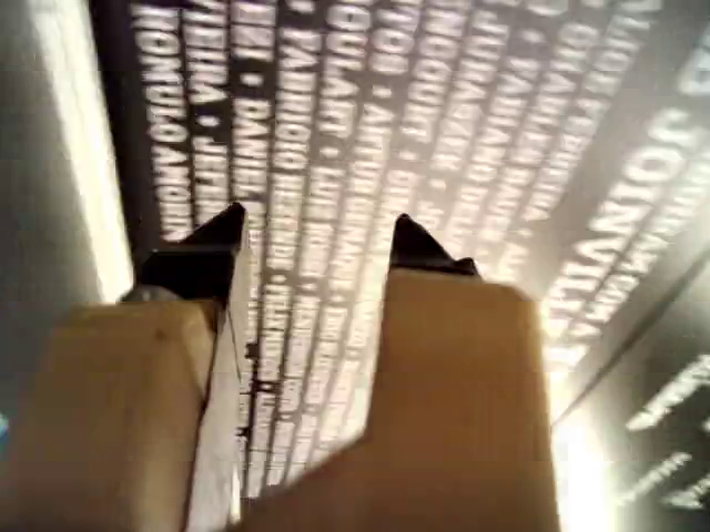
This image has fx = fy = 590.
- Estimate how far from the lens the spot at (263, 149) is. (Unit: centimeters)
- Around 64.8cm.
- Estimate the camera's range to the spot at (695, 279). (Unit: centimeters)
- I'd estimate 83.4cm.
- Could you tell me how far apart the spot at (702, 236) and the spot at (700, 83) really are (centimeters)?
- approx 25.2cm
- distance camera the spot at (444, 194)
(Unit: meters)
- About 0.703m.
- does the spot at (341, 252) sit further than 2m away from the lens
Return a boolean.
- false
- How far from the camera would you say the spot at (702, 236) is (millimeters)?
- Its depth is about 767mm.
